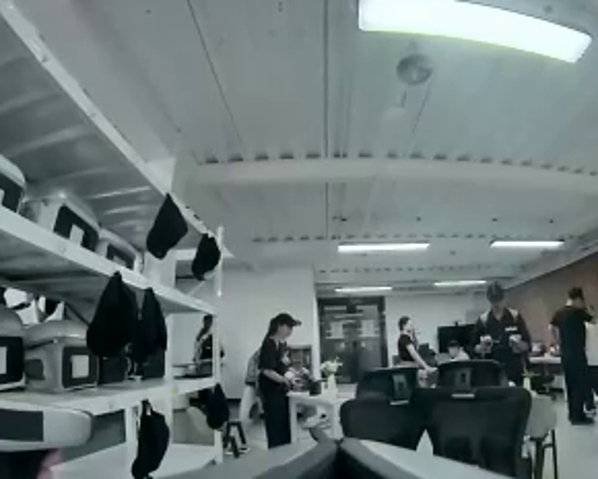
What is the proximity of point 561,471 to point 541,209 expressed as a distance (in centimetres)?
329.1

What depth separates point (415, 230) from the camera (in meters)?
4.46

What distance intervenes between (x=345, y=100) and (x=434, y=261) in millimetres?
3488

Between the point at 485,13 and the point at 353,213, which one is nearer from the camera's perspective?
the point at 485,13

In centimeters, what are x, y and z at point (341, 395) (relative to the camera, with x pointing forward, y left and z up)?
(259.4, -36.6, -142.2)

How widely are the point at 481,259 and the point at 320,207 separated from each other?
3006 mm

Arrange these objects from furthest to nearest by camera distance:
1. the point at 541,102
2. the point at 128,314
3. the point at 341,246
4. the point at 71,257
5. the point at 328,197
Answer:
1. the point at 341,246
2. the point at 328,197
3. the point at 541,102
4. the point at 128,314
5. the point at 71,257

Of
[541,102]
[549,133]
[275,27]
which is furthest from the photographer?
[549,133]

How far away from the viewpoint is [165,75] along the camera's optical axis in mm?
2013

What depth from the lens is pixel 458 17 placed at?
118.4 cm

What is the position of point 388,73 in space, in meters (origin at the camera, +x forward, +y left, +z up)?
(1.983, -0.577, 1.148)

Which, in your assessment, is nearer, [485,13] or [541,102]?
[485,13]

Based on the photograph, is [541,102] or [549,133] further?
[549,133]

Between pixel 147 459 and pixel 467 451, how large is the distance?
4.370 feet

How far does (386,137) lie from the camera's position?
2.62m

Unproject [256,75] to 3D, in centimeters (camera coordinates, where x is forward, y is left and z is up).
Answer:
(205.6, 30.2, 111.5)

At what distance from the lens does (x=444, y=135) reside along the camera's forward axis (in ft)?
8.23

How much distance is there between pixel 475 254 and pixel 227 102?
4351mm

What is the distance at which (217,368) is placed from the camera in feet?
5.86

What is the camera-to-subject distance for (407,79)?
5.042ft

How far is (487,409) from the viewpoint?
100.2 cm

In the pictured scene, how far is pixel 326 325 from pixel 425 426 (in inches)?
154.15

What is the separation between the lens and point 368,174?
2869 mm
